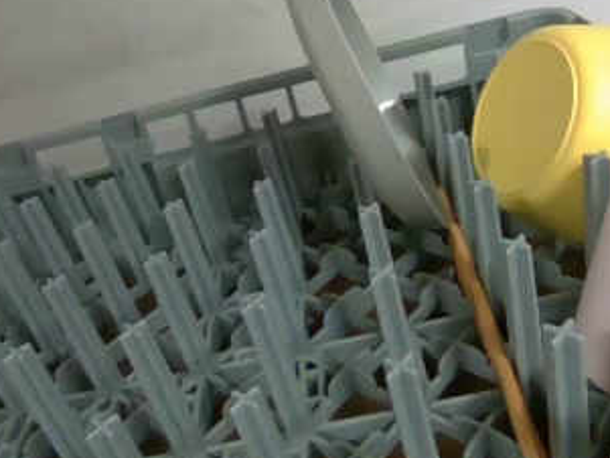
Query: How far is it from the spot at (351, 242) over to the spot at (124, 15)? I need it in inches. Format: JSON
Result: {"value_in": 11.9}
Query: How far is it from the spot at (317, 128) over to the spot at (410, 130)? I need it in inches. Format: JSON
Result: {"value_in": 2.8}
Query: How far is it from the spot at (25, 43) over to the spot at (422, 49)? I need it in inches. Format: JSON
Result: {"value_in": 13.6}
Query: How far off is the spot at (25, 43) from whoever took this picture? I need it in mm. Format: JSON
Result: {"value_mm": 578}
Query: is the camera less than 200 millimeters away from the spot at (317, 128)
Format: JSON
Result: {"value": false}
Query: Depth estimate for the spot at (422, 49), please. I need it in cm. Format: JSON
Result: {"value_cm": 48.6}
